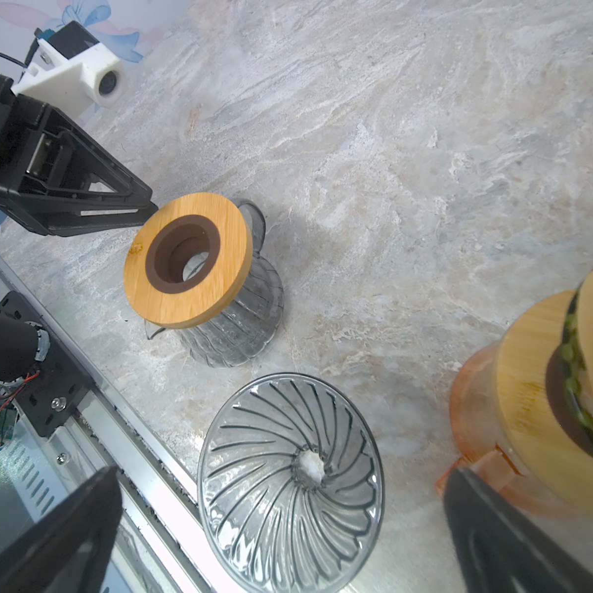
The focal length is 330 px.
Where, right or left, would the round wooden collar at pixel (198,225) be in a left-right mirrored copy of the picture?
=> right
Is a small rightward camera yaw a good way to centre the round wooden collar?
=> no
